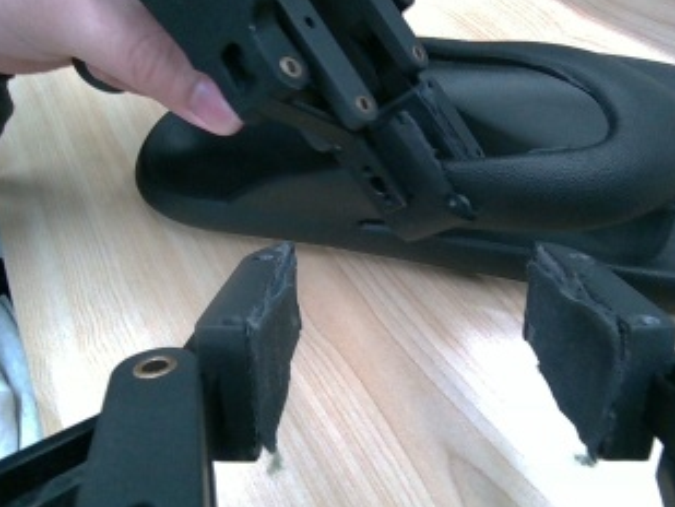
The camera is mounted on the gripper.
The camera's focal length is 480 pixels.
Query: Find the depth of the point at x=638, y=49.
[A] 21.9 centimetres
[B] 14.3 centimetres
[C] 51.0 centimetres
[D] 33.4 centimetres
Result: [A]
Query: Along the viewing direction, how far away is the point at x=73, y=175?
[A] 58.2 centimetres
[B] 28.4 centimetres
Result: [B]
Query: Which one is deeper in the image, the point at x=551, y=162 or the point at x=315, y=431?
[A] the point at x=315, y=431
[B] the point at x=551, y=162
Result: [A]
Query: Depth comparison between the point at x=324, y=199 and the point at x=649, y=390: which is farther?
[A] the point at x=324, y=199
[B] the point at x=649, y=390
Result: [A]
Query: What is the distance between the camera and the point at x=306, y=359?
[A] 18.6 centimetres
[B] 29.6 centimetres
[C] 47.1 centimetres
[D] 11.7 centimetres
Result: [A]
